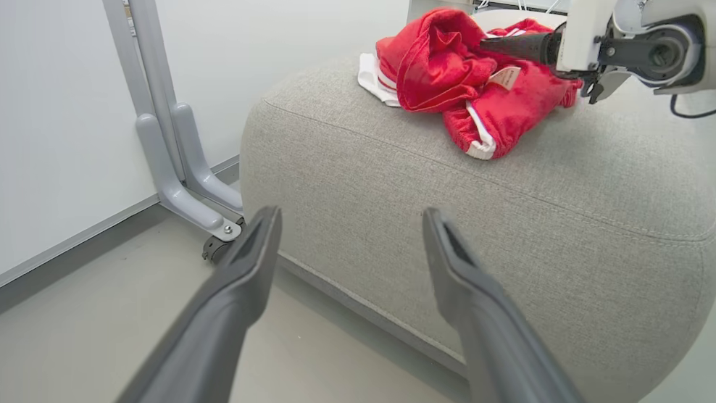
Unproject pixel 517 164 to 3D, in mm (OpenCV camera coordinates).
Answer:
(147, -34, 332)

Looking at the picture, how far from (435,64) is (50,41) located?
0.510 metres

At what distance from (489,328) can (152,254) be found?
0.711m

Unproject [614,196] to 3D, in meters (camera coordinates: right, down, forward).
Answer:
(0.218, -0.005, 0.305)

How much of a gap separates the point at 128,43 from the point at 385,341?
0.619m

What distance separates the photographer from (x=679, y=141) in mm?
377

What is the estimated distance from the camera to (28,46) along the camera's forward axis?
0.426 m

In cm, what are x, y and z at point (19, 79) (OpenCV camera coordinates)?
(-44.8, -16.2, 42.9)

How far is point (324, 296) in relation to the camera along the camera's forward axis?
1.993 feet

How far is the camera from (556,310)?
0.319 meters

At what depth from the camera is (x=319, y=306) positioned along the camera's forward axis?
1.934 ft

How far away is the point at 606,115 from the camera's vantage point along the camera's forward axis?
390 mm

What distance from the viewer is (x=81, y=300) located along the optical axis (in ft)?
1.812

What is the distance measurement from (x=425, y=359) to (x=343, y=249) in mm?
237

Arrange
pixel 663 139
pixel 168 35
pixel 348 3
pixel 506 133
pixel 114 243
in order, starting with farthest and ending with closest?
pixel 348 3, pixel 114 243, pixel 168 35, pixel 663 139, pixel 506 133

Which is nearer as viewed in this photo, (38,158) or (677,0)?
(677,0)

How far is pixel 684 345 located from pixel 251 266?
0.400 metres

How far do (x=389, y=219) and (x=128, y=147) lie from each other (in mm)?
499

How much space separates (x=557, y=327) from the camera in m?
0.323

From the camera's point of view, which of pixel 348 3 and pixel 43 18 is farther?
pixel 348 3

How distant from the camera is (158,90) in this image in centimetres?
60.3

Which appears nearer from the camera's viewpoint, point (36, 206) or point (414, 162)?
point (414, 162)

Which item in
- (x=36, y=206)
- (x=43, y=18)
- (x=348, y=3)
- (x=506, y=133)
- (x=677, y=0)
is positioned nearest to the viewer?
(x=677, y=0)
